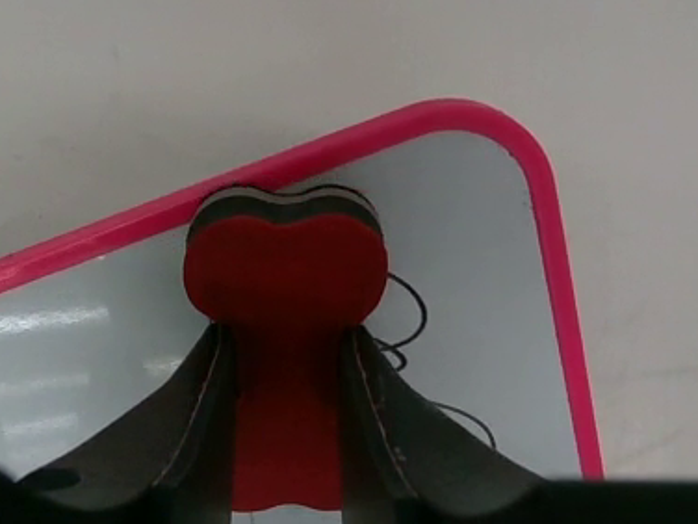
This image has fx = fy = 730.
<question>Let me know the depth of the spot at 411,188. I need it in centimeters. Number only.</question>
<answer>15.8</answer>
<question>Depth to the spot at 296,26, please. I need it in centimeters. Number only.</question>
<answer>35.6</answer>
<question>What depth would a depth sensor at the camera report for the spot at 299,346 (centimeters)? Number only.</question>
<answer>14.4</answer>
<question>Can you tell if the spot at 678,15 is closer to the camera than the spot at 388,314? Yes or no?</question>
<answer>No.</answer>
<question>camera to the spot at 244,366 longer than camera to the spot at 25,153? Yes or no?</question>
<answer>No.</answer>
<question>How far from the spot at 296,26 is the spot at 244,366 (centimeters)? Number only.</question>
<answer>25.2</answer>
